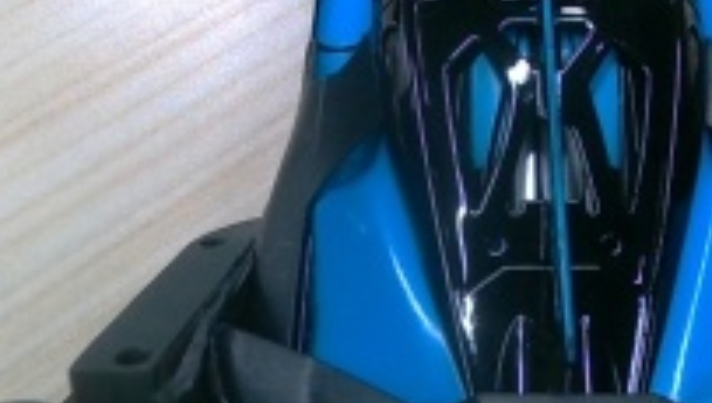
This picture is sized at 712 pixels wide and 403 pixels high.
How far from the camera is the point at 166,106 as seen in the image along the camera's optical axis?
0.444 feet

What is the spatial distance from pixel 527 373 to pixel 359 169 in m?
0.027

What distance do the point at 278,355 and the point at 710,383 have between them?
0.039 m

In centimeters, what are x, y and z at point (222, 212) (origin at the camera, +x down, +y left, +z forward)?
(0.2, 2.0, 12.3)

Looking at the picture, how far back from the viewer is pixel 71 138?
0.440ft

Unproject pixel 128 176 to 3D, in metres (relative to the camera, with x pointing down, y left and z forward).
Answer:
(-0.004, 0.036, 0.129)

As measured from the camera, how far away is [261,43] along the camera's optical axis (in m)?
0.141

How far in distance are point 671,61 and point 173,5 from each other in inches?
3.89

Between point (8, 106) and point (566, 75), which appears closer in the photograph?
point (566, 75)

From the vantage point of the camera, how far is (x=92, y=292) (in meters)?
0.118

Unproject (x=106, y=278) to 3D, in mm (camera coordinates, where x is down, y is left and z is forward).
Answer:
(12, 36, 119)

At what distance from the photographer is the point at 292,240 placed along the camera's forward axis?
0.078 meters

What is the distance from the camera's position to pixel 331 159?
0.081 metres

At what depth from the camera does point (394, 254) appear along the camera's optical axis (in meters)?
0.075

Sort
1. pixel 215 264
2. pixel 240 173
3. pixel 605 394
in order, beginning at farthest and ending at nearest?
pixel 240 173 → pixel 215 264 → pixel 605 394

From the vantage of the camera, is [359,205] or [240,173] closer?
[359,205]

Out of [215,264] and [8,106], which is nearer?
[215,264]

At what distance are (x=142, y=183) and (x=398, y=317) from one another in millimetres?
69

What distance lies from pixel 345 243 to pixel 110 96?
0.077 m

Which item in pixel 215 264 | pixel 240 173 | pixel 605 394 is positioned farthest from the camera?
pixel 240 173

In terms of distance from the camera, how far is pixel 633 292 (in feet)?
0.227

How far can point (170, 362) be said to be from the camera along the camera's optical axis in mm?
69

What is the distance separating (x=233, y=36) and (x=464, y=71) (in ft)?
0.235
